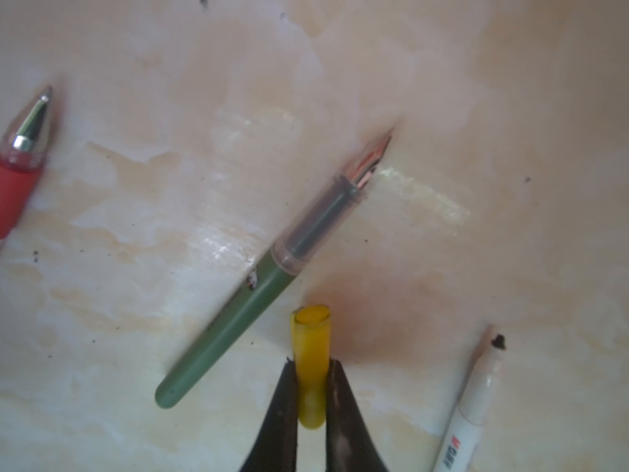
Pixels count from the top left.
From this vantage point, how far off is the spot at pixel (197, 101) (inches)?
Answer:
Measured from the camera, the spot at pixel (197, 101) is 2.9 inches away.
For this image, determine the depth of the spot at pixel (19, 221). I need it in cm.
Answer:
The spot at pixel (19, 221) appears at a camera distance of 9.0 centimeters.
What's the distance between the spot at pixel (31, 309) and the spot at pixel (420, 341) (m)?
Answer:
Straight-line distance, the spot at pixel (31, 309) to the spot at pixel (420, 341): 0.151 meters.
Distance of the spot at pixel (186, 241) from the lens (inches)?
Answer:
From where the picture was taken, the spot at pixel (186, 241) is about 3.5 inches away.
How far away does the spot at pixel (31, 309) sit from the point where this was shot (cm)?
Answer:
The spot at pixel (31, 309) appears at a camera distance of 10.4 centimeters.
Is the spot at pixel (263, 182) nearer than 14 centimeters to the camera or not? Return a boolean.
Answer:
true
